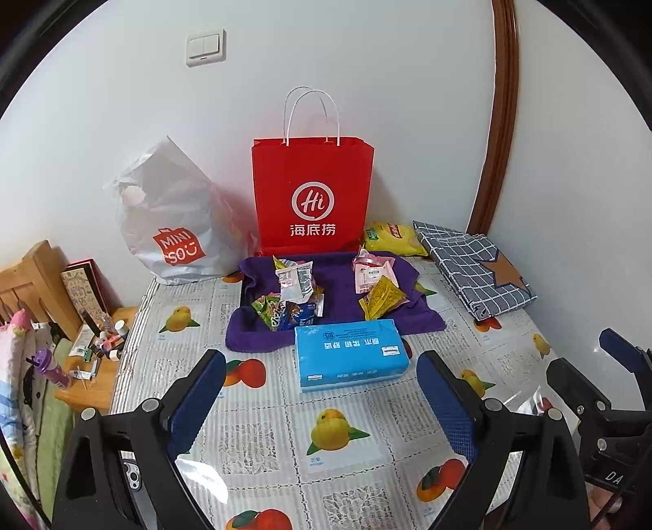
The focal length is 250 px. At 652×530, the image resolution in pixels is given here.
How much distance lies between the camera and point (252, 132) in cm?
46.7

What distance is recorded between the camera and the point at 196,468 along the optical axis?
228 mm

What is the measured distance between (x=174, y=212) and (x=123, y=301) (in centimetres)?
54.5

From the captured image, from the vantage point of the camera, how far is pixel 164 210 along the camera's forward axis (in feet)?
1.156

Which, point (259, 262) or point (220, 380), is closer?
point (220, 380)

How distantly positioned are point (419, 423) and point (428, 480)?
0.289ft

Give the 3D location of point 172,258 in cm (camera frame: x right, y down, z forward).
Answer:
(-30.2, -5.1, 44.4)

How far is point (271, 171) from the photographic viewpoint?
0.421 metres

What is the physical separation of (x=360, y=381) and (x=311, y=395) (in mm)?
74

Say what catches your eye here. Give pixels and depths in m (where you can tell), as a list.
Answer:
- blue tissue pack (351, 355): 0.326 m
- red paper bag (312, 198): 0.470 m
- purple cloth (338, 285): 0.514 m
- cluttered wooden stand (94, 359)
- folded checked cloth (473, 267): 0.564 m
- white Miniso bag (175, 228): 0.396 m

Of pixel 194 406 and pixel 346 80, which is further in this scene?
pixel 346 80

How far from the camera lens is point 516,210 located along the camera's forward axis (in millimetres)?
552

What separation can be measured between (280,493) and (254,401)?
0.140 metres

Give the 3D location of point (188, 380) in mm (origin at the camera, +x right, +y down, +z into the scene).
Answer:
(-50, 36, 79)

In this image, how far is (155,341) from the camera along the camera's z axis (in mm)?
381

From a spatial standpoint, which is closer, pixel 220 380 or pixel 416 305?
pixel 220 380

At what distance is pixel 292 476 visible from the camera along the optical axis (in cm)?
23.9

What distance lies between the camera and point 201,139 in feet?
1.468
